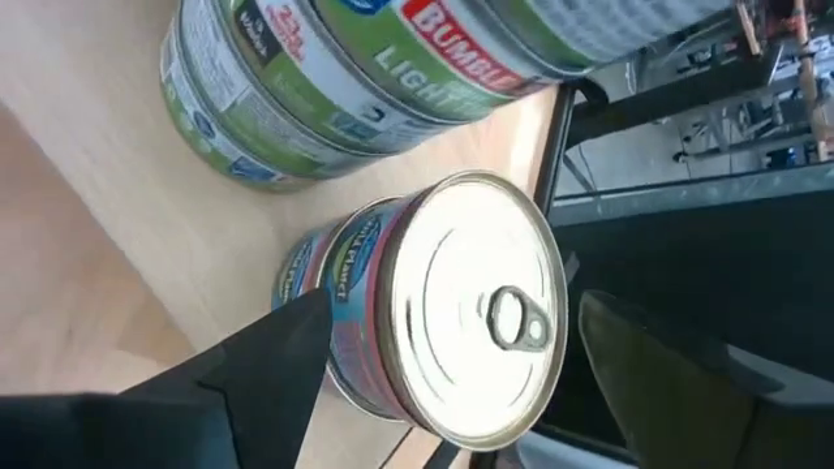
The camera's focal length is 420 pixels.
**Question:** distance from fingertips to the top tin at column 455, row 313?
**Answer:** 1.5 cm

